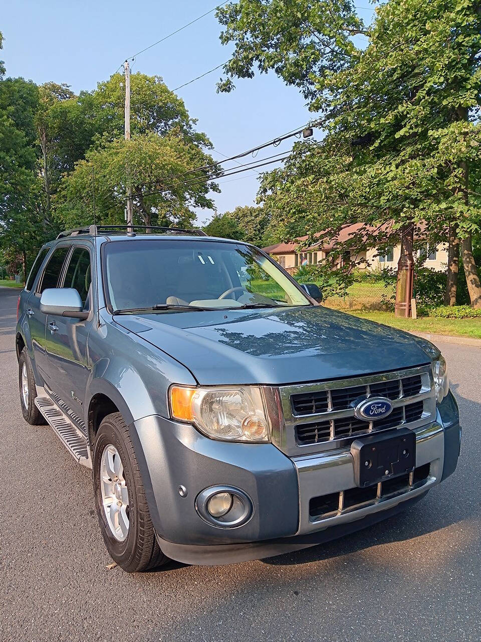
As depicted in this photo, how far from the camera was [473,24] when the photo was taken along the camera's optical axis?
42.1ft

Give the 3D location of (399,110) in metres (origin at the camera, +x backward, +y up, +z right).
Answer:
(-13.39, 5.63, 4.25)

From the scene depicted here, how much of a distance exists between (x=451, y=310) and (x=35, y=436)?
13.1 m

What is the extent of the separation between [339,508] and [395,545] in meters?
0.80

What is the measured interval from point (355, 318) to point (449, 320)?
11555 millimetres

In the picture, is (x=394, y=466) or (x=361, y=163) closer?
(x=394, y=466)

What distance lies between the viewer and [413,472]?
8.61 feet

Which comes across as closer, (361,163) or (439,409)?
(439,409)

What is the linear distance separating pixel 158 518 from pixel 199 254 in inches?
91.2

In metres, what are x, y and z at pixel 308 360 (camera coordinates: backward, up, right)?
(-2.38, -0.19, 0.32)

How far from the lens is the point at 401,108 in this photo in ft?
43.7

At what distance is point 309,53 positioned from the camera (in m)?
17.0

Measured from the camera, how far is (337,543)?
2.87 m

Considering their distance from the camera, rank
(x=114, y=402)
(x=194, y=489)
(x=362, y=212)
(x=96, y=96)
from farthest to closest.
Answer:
(x=96, y=96) → (x=362, y=212) → (x=114, y=402) → (x=194, y=489)

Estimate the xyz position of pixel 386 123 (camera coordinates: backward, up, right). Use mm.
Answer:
(-13844, 5450, 4024)

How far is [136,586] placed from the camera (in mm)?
2541

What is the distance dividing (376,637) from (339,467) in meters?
0.72

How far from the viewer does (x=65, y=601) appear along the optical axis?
8.02 ft

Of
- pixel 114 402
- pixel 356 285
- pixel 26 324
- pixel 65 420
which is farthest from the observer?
pixel 356 285

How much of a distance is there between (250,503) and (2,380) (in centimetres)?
634

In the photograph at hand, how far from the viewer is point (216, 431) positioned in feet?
7.34

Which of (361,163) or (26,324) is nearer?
(26,324)

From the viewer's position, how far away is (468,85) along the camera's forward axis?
12.7 metres
